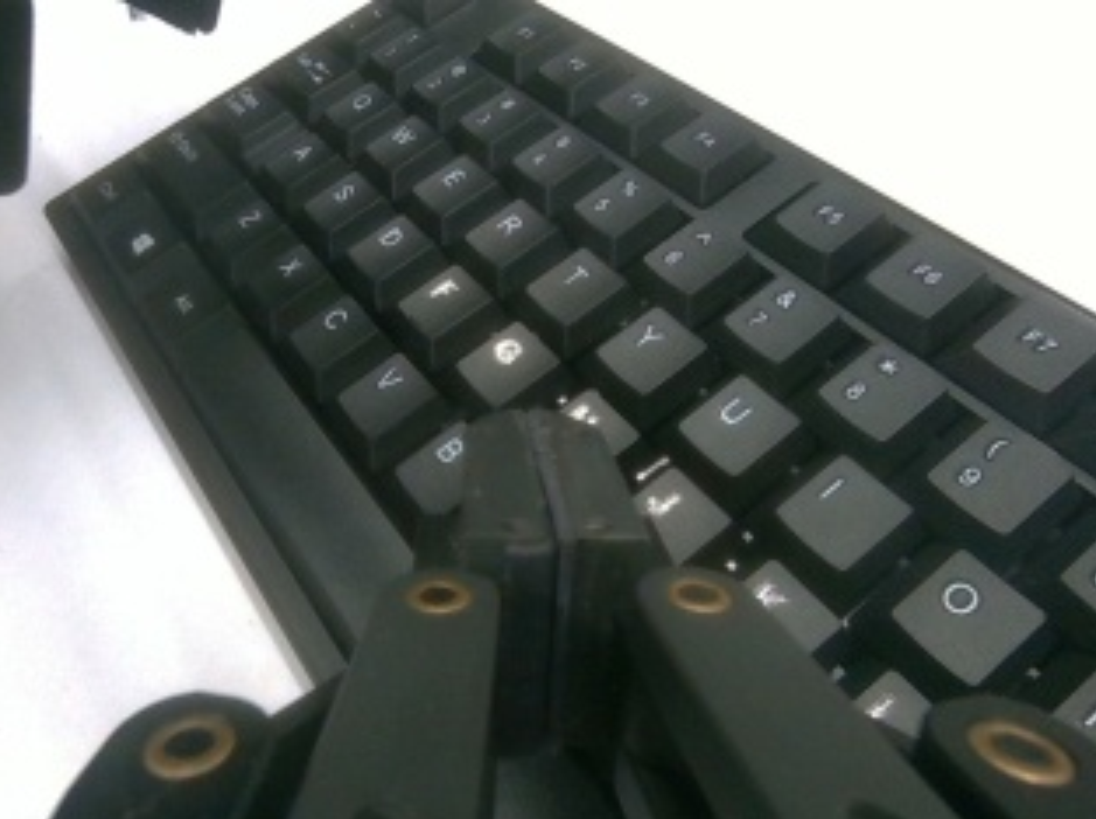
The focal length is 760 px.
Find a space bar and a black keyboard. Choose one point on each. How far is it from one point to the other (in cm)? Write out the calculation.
Space bar: pixel (341, 547), depth ≈ 12.0 cm
Black keyboard: pixel (460, 225), depth ≈ 15.1 cm
Gap in the image plane ≈ 6.2 cm
Depth gap = 15.1 - 12.0 = 3.1 cm
Distance = sqrt(gap in the image plane^2 + depth gap^2) = sqrt(6.2^2 + 3.1^2) = 6.9 cm
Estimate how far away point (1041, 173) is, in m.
0.157
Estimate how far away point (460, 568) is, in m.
0.074
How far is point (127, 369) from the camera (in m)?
0.172
